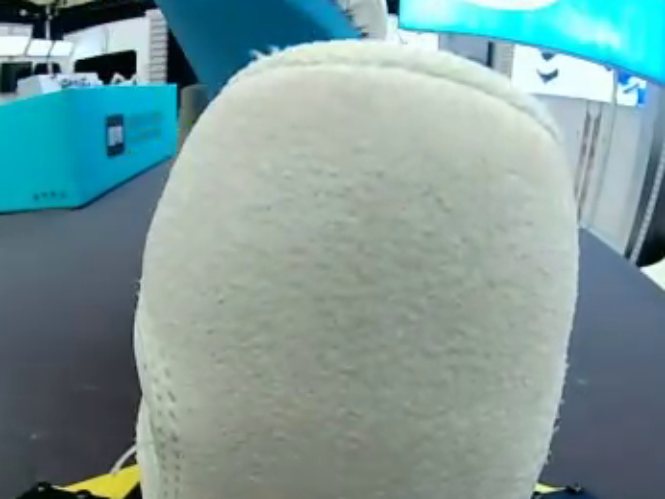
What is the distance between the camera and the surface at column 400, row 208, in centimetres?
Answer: Approximately 4.3 cm.
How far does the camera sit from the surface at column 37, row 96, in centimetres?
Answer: Approximately 34.2 cm.
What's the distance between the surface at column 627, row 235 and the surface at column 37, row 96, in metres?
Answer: approx 2.188 m
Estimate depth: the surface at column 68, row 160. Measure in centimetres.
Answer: Its depth is about 37.5 cm.
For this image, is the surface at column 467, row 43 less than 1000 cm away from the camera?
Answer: Yes.
